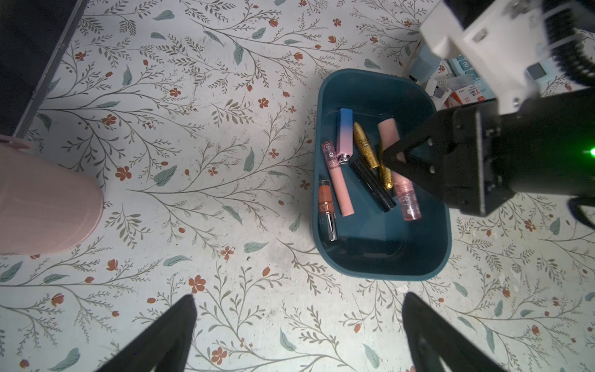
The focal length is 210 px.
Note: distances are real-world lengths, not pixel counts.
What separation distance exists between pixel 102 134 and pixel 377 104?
39.2cm

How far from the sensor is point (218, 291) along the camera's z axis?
9.91 inches

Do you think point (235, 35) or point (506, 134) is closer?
point (506, 134)

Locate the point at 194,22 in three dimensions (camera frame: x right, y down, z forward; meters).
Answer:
(-0.167, -0.250, 0.339)

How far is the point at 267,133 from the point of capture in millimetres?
311

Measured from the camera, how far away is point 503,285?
0.304 meters

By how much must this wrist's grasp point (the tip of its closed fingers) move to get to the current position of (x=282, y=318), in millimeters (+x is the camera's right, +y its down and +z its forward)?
(-18, 101, 159)

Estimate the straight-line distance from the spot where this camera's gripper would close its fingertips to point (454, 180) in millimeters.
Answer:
128

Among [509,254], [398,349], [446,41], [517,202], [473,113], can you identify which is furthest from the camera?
[517,202]

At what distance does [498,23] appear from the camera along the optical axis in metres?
0.132

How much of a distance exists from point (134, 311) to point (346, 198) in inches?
11.07

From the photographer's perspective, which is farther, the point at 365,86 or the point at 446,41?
the point at 365,86

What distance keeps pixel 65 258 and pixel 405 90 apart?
1.529 feet

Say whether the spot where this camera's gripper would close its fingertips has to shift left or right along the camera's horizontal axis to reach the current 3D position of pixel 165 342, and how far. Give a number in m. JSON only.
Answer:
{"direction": "left", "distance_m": 0.047}

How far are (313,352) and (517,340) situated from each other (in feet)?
0.947

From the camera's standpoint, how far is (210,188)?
0.280 metres

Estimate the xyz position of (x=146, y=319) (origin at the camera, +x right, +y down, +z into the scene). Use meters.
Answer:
(-0.170, 0.141, 0.234)

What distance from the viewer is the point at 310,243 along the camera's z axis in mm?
281

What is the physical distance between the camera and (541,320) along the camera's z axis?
299mm

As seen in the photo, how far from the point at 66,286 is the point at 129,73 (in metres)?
0.268

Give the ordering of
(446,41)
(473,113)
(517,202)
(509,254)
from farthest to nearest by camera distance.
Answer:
1. (517,202)
2. (509,254)
3. (446,41)
4. (473,113)

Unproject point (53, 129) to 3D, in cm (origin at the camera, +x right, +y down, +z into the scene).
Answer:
(-31.5, -6.9, 26.9)

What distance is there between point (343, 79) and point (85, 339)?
1.362 ft

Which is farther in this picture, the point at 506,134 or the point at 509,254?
the point at 509,254

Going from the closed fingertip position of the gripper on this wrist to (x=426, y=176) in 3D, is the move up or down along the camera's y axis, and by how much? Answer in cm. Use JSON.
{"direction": "up", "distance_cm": 5.8}

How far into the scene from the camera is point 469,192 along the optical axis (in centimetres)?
13.6

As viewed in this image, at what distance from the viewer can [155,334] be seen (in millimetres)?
70
